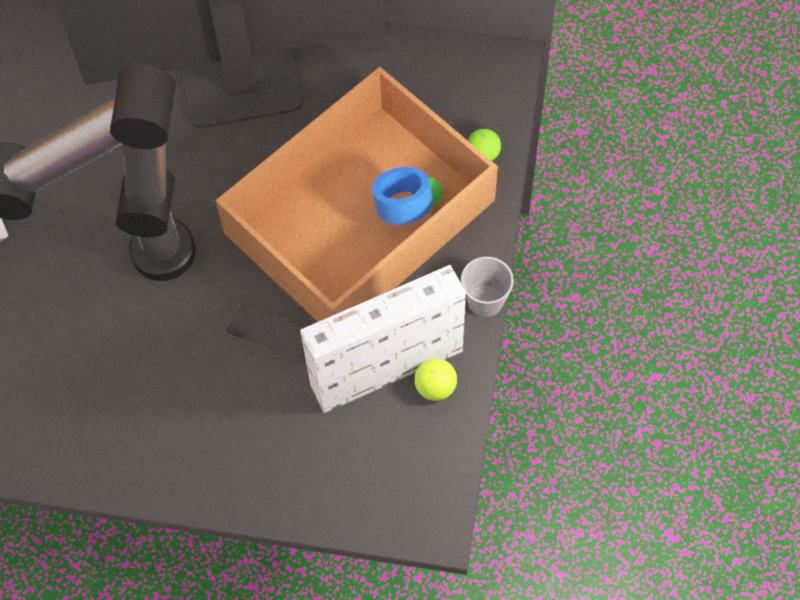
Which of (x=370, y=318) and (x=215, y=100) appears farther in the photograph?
(x=215, y=100)

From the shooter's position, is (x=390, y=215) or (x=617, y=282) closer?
(x=390, y=215)

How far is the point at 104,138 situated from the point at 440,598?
1317 millimetres

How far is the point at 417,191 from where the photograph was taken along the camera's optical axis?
2.570 metres

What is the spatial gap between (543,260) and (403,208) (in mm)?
921

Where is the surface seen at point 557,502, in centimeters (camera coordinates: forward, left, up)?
(316.1, -33.9, -43.6)

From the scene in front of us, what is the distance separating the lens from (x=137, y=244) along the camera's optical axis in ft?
8.642

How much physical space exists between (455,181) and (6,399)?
89.4cm

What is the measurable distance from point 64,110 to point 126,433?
68.1 centimetres

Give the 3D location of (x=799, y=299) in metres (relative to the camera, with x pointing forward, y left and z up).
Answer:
(3.363, -0.915, 0.001)

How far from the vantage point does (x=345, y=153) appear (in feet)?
9.015

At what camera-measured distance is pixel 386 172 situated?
103.22 inches

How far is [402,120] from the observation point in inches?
108.42

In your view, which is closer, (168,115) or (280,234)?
(168,115)

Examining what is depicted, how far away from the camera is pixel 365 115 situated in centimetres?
276.1

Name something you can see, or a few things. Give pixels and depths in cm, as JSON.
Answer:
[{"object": "box", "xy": [384, 338], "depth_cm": 237.0}, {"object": "cup", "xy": [486, 285], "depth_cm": 262.0}]

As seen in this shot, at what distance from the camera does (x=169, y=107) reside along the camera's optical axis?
2.219m

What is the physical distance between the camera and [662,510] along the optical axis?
10.331 feet
